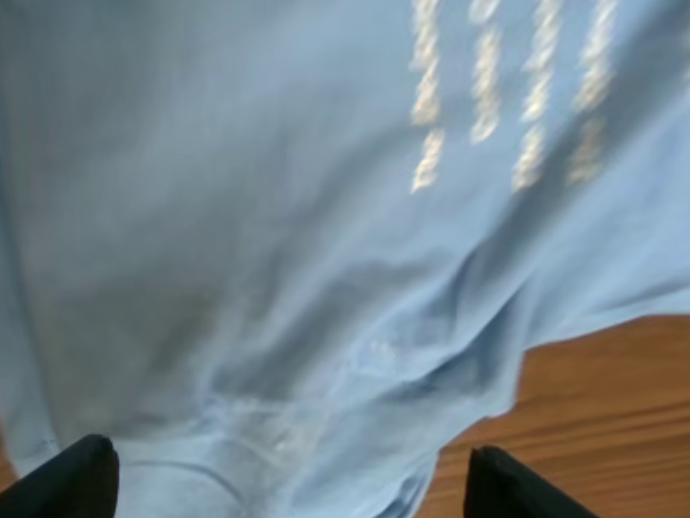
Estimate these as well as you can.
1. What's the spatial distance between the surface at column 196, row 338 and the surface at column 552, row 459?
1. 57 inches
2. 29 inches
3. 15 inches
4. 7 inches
4.
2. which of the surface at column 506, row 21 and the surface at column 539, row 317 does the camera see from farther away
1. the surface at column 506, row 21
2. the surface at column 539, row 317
2.
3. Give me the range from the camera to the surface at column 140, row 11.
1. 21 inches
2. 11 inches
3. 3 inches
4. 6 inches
4.
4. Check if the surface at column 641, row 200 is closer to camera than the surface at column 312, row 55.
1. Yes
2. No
2.
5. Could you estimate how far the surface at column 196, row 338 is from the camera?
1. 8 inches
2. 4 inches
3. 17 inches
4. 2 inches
1.
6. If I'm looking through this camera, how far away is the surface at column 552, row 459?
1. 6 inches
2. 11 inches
2.
